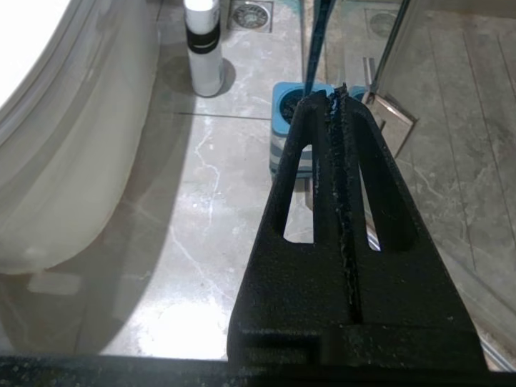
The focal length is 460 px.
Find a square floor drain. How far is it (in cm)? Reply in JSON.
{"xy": [250, 12], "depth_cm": 102.6}
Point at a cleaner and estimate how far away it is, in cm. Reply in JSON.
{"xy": [202, 1], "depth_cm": 72.0}
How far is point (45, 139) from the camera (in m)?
0.430
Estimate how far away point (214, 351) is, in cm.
65.5
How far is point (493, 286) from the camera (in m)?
0.715
